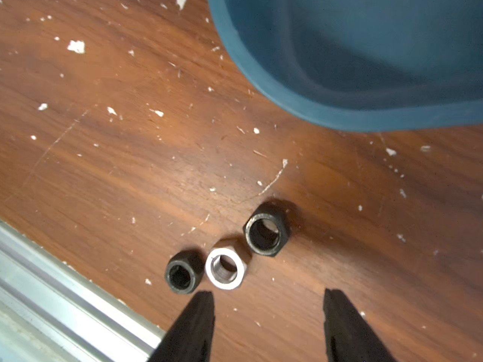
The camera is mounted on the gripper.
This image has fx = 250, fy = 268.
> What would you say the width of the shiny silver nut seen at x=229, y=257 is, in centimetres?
2.5 centimetres
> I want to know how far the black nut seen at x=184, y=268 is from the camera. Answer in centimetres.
16.5 centimetres
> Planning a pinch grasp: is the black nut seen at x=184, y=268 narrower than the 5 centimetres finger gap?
yes
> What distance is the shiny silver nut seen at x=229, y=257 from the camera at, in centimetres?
15.8 centimetres
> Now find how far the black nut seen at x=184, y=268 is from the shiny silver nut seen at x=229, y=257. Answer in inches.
1.3 inches
